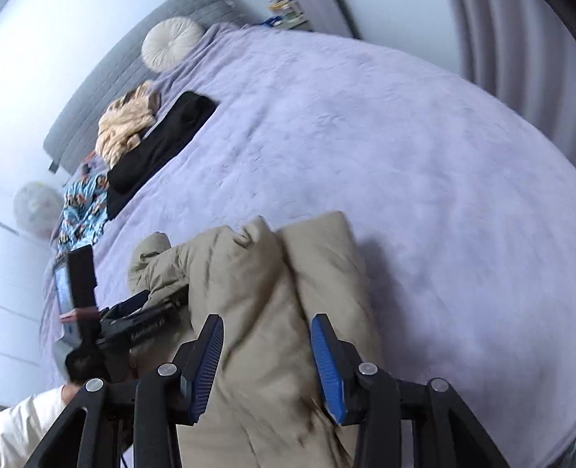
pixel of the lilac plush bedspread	column 396, row 162
